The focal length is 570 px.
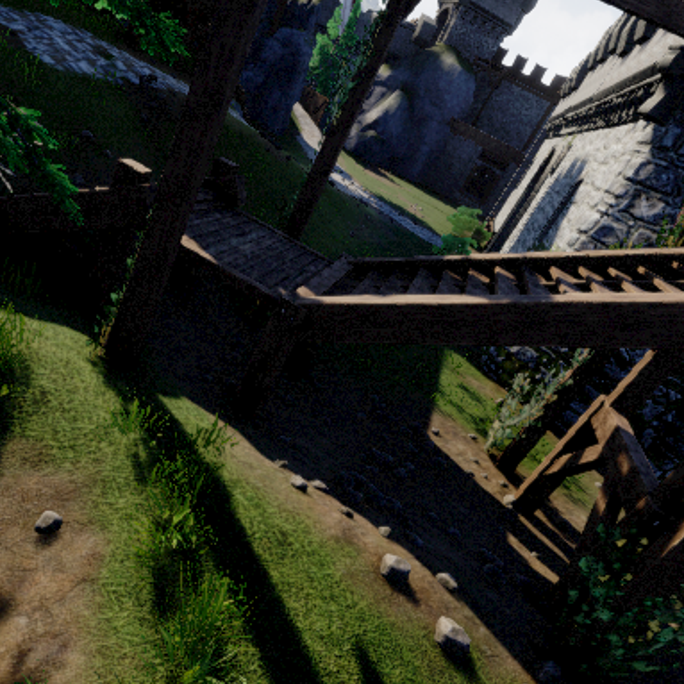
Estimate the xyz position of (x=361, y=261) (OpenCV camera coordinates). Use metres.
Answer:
(0.28, -1.32, 9.96)

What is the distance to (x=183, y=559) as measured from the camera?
4571 mm

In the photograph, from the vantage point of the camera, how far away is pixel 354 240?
23.0m

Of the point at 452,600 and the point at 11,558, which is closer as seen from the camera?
the point at 11,558

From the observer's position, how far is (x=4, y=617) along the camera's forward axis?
149 inches

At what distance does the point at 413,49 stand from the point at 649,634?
55.6 meters

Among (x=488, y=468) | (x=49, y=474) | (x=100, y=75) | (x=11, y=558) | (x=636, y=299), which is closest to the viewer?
(x=11, y=558)

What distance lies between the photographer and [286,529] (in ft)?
17.4

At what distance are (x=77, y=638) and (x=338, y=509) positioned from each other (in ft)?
9.88

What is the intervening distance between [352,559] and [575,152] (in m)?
23.7

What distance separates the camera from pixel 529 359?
1628 cm

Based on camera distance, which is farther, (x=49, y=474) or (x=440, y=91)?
(x=440, y=91)

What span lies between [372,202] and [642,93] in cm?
1833

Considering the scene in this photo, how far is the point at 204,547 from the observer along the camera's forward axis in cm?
474

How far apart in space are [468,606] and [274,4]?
42128 mm

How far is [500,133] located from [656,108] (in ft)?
155

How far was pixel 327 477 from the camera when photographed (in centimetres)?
730

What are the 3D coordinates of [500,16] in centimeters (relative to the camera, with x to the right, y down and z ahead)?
(1327, -2782, 5426)

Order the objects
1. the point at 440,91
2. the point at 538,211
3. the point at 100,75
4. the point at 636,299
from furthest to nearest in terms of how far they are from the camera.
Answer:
the point at 440,91 → the point at 538,211 → the point at 100,75 → the point at 636,299

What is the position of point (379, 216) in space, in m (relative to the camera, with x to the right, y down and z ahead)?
(1.73, -6.21, 30.11)

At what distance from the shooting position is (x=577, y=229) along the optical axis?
635 inches

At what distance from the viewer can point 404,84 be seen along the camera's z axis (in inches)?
2079
